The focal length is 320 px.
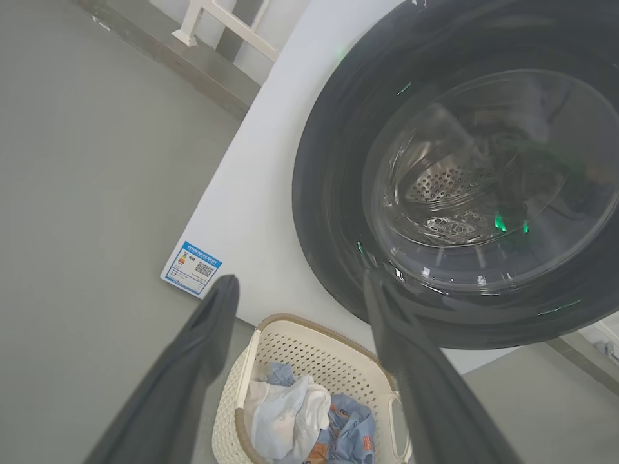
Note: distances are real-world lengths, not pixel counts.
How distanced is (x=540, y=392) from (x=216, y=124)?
4.471 ft

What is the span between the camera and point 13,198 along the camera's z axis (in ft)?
1.52

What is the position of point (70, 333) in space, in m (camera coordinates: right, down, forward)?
(-0.311, 0.133, 0.411)

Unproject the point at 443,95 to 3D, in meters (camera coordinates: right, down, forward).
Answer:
(0.134, -0.137, 0.315)

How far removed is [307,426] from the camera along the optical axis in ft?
1.47

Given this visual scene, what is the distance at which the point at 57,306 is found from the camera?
1.382 feet

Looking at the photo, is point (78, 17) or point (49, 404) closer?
point (49, 404)

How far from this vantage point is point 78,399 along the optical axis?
1.237 ft

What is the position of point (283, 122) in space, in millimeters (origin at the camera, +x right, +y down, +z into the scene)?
(-28, -117, 338)

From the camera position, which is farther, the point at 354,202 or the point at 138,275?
the point at 138,275

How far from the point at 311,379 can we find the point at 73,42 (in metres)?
0.94

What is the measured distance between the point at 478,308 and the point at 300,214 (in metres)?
0.29

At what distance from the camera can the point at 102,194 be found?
1.847 feet

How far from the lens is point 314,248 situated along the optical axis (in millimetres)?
402

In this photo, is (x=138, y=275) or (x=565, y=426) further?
(x=565, y=426)

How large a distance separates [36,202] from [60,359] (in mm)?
254

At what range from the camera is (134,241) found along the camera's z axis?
547 mm

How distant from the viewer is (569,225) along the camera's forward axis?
398 millimetres

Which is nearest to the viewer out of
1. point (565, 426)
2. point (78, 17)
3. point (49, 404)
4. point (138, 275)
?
point (49, 404)

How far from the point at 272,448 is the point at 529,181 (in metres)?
0.48

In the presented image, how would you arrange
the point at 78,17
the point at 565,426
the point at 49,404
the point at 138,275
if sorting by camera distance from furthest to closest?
the point at 565,426 → the point at 78,17 → the point at 138,275 → the point at 49,404

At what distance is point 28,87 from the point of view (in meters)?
0.60

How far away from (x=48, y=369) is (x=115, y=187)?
1.073 feet
